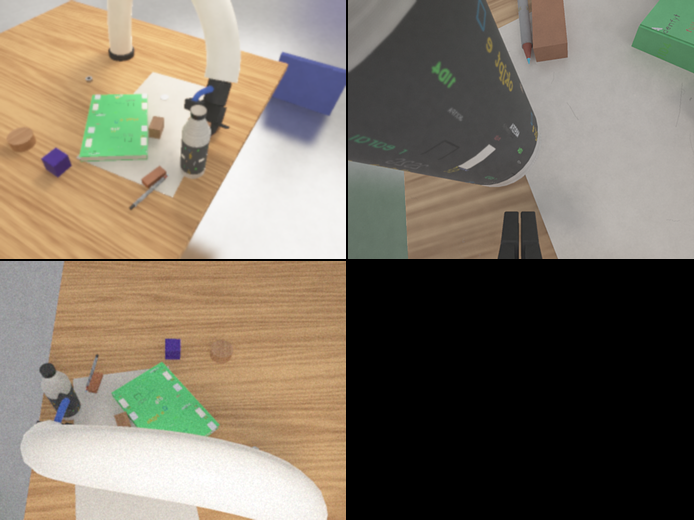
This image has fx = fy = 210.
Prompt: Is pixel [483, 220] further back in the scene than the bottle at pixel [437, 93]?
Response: yes

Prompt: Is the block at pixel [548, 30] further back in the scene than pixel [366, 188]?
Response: no

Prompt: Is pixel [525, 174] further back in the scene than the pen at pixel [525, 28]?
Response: no

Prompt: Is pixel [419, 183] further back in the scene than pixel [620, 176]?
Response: yes

